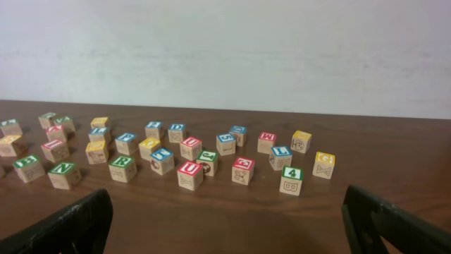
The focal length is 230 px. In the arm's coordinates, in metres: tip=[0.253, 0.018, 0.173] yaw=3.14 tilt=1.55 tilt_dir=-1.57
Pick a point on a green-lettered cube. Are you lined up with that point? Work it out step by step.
Green-lettered cube: at (207, 158)
Spot straight below the gripper: below the image
Offset right in the image ≈ -0.029 m
Offset up in the image ≈ 0.252 m
Image right, in the arm's axes = (cos(yaw), sin(yaw)) = (cos(3.14), sin(3.14)) = (-1.000, 0.002)
Image up, in the arm's axes = (-sin(yaw), cos(yaw)) = (-0.002, -1.000)
Move = offset right * image right + offset up * image up = -0.029 * (-1.000, 0.002) + 0.252 * (-0.002, -1.000) = (0.028, -0.252) m
Target = tip + move = (0.253, 0.018) + (0.028, -0.252) = (0.281, -0.234) m
Length of the move = sqrt(0.028^2 + (-0.252)^2) = 0.254 m
Lined up (within 0.02 m)? 0.254 >= 0.02, so no
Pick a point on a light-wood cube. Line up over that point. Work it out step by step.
Light-wood cube: at (65, 176)
Spot straight below the gripper: below the image
Offset right in the image ≈ -0.245 m
Offset up in the image ≈ 0.209 m
Image right, in the arm's axes = (cos(yaw), sin(yaw)) = (cos(3.14), sin(3.14)) = (-1.000, 0.002)
Image up, in the arm's axes = (-sin(yaw), cos(yaw)) = (-0.002, -1.000)
Move = offset right * image right + offset up * image up = -0.245 * (-1.000, 0.002) + 0.209 * (-0.002, -1.000) = (0.245, -0.209) m
Target = tip + move = (0.253, 0.018) + (0.245, -0.209) = (0.498, -0.191) m
Length of the move = sqrt(0.245^2 + (-0.209)^2) = 0.322 m
Lined up already (within 0.02 m)? 0.322 >= 0.02, so no
